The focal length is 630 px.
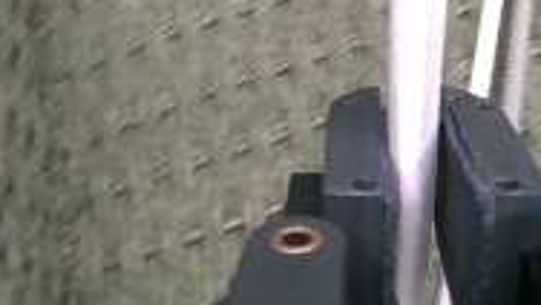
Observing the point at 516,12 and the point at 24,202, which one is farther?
the point at 516,12

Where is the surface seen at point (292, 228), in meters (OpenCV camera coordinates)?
(0.003, 0.009, 0.075)

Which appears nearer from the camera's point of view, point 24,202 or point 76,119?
point 24,202

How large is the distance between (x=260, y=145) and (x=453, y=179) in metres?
0.119

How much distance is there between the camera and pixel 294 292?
65mm

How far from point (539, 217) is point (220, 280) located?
12.8cm

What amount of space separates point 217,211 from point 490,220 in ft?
0.426

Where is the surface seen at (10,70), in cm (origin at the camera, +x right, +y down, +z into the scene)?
(-7.4, -2.4, 18.9)

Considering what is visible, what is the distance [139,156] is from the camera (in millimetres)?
205

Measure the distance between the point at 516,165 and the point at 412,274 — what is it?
0.022 m

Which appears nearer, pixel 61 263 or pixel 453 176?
pixel 453 176

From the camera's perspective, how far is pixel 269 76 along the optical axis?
20.9 cm

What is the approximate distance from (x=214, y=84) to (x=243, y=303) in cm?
15.2

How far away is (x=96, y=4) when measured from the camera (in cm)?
22.8

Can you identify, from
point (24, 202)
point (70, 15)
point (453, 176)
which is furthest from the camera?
point (70, 15)

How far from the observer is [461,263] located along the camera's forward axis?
82mm

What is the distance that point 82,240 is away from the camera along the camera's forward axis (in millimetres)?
199

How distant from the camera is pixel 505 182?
0.076m

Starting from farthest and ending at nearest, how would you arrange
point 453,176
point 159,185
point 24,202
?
point 159,185 > point 24,202 > point 453,176

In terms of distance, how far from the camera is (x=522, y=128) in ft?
0.623

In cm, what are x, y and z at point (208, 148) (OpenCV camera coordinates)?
(-1.9, -0.2, 20.3)

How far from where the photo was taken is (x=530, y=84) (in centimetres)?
19.4

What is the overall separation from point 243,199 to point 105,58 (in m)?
0.071
